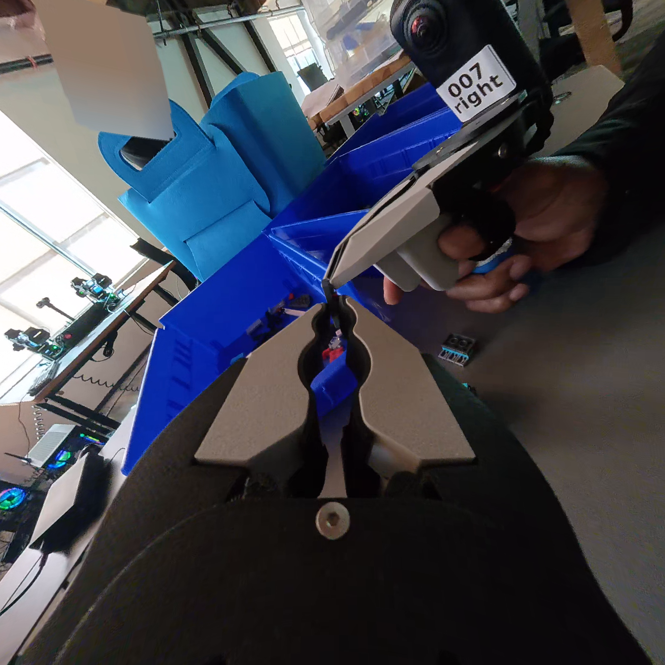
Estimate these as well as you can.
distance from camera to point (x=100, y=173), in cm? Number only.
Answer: 345.3
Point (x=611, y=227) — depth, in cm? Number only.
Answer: 19.0
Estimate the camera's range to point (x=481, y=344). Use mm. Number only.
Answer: 230
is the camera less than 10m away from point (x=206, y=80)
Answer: yes
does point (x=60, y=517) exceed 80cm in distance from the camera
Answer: no
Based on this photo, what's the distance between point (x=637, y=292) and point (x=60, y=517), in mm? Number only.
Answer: 626
